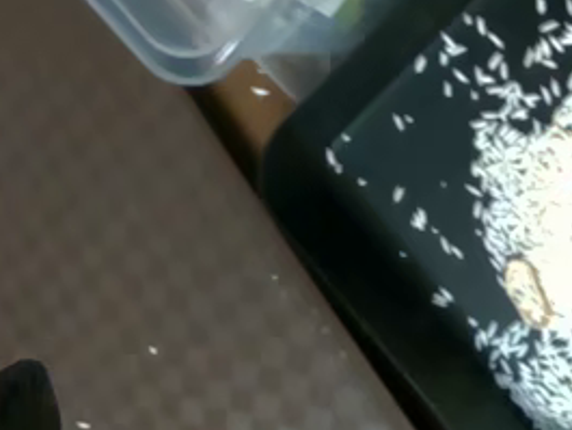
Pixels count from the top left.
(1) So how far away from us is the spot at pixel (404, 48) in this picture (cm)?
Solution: 26.2 cm
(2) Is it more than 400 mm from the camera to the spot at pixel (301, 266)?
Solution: nope
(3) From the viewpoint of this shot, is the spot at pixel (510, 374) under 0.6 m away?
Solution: yep
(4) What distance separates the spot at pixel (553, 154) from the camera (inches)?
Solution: 9.7 in
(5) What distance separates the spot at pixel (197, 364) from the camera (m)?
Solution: 0.332 m
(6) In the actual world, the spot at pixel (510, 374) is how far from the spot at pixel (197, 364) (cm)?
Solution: 14.2 cm
